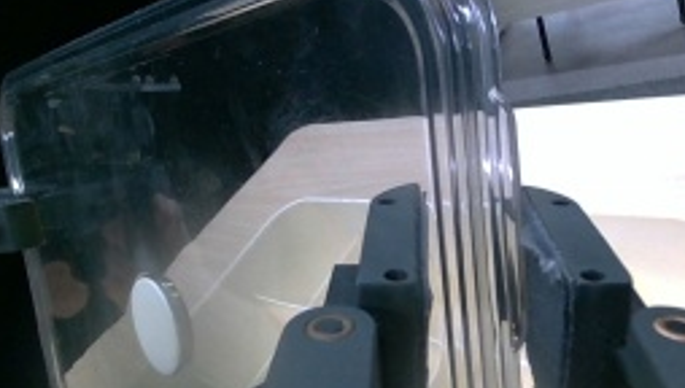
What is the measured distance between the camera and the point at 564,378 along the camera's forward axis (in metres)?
0.077

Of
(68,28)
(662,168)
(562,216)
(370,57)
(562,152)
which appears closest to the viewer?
(562,216)

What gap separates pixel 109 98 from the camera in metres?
0.262

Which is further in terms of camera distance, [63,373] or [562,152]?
[562,152]

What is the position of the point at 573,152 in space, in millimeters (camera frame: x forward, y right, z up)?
(405, 167, 30)

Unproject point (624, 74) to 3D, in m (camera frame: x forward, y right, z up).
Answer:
(1.537, 0.781, 0.333)

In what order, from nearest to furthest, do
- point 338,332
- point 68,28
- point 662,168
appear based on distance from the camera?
point 338,332 → point 662,168 → point 68,28

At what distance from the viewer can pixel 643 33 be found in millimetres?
1627

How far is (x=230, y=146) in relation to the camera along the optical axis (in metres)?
0.216

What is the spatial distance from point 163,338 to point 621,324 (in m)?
0.230

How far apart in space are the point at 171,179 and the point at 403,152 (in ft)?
0.394

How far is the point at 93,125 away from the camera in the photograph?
0.275m

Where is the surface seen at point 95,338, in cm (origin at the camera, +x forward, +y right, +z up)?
(30.5, -12.0, -7.1)

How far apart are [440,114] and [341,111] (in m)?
0.081

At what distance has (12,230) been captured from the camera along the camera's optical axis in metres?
0.288

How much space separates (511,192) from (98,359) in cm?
27.2

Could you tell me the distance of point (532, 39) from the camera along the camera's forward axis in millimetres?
1961

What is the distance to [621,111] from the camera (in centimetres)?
40.8

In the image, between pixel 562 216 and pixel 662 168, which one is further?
pixel 662 168

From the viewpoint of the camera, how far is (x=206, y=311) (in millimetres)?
240

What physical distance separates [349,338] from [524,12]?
172.2cm

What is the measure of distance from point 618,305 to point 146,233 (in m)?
0.225
